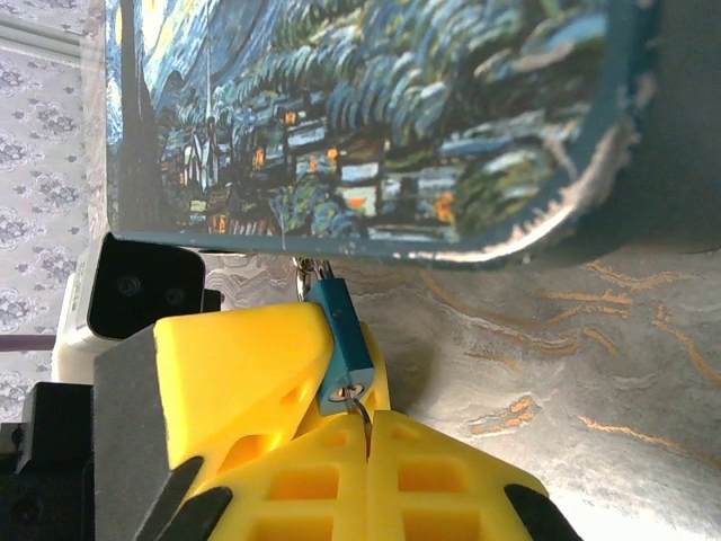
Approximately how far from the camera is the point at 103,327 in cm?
14.9

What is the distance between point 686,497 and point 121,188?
167 millimetres

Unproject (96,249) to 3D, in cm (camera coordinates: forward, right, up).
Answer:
(15.8, -9.6, 0.8)

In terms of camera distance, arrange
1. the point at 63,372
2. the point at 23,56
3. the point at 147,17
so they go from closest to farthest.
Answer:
1. the point at 147,17
2. the point at 63,372
3. the point at 23,56

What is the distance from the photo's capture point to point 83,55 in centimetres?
63.7

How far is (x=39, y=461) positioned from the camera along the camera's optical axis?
11.0cm

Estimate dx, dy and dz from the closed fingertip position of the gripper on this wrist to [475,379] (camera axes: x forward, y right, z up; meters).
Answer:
(0.034, 0.032, 0.004)

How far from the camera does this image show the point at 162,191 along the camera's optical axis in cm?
10.7

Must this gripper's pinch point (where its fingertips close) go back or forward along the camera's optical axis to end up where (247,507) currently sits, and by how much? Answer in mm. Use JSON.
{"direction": "back", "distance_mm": 34}

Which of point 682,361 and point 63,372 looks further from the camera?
point 63,372

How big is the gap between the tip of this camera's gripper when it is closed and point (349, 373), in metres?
0.014

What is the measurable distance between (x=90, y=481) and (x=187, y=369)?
0.178ft

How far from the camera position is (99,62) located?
55.1 cm

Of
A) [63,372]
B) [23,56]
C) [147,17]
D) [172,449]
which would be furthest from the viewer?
[23,56]

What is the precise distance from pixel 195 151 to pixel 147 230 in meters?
0.043

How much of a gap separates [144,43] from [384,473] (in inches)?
4.78

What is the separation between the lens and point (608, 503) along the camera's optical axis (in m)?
0.099

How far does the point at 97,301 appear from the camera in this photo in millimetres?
149

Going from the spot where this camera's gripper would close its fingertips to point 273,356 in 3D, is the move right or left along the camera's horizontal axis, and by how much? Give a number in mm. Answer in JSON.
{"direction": "left", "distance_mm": 20}

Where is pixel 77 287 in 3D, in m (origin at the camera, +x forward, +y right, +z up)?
(0.159, -0.104, -0.006)

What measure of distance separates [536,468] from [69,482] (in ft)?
0.398

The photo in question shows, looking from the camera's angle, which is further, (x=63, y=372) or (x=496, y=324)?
(x=63, y=372)

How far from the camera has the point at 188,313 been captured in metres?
0.174

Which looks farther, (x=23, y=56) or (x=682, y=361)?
(x=23, y=56)

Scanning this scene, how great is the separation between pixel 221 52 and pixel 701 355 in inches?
4.26

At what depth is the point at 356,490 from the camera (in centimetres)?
6.3

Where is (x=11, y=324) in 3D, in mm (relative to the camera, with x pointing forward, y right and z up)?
(605, -487, -74)
